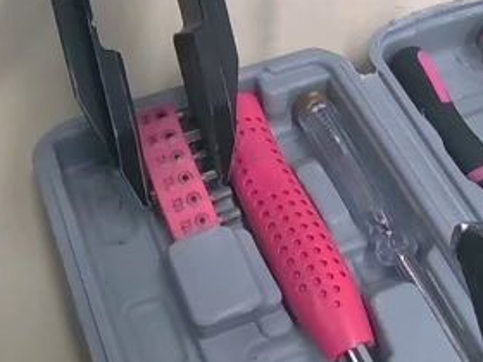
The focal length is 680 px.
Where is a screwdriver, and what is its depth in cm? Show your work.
Position in the image: (306, 262)
Edge pixels: (307, 331), (362, 302)
Span in pixels = √((362 − 307)² + (331 − 302)²) = 62 px
Actual span ≈ 1.8 cm
Depth = focal length × actual span / span in pixels = 680 × 1.8 / 62 = 19.7 cm
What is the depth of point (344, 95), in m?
0.236
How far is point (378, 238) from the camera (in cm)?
21.4
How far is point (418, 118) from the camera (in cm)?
23.0
